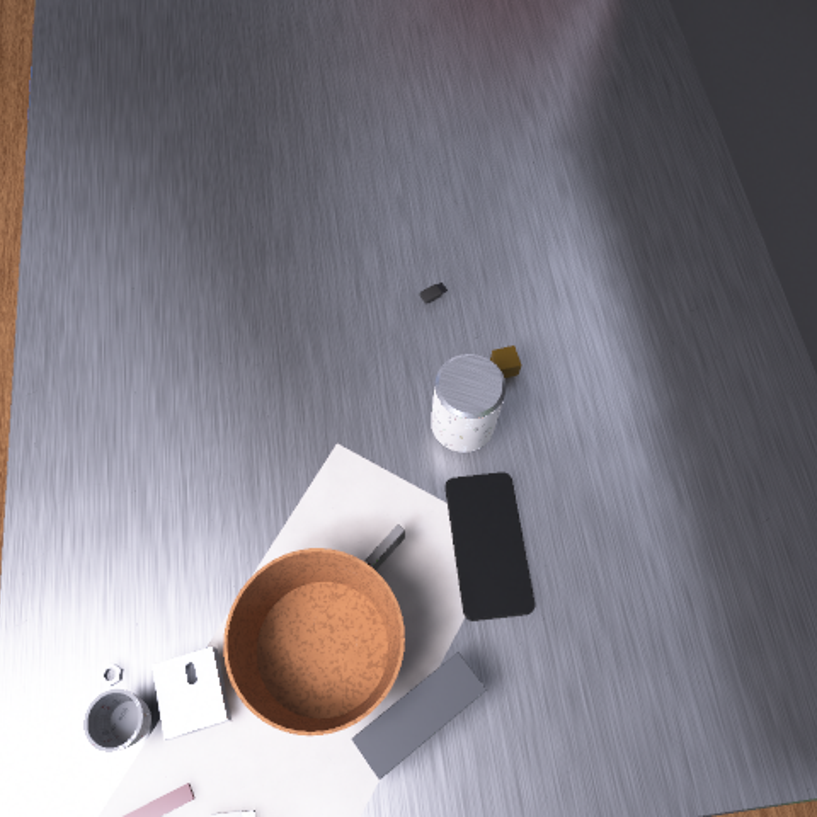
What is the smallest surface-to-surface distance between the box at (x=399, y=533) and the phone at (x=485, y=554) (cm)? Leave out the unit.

5.2

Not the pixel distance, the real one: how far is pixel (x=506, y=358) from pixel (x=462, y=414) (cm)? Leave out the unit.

14.6

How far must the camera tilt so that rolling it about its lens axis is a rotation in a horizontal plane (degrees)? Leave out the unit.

23

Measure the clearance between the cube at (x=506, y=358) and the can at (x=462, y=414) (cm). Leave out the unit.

3.3

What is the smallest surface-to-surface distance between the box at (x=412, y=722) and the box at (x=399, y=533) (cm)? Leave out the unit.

12.0

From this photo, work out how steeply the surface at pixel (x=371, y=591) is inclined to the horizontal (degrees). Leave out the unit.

80

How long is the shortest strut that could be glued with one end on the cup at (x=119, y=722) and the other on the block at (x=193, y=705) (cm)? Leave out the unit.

1.0

